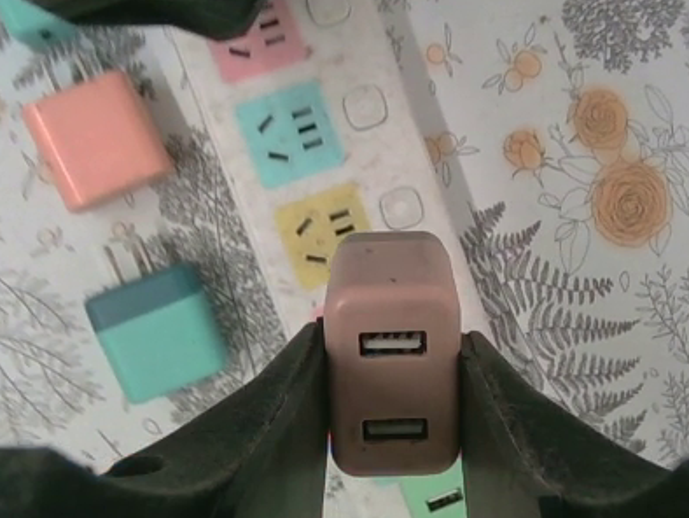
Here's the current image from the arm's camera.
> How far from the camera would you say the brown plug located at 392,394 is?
132 millimetres
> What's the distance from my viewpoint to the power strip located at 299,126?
267 millimetres
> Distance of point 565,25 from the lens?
304 millimetres
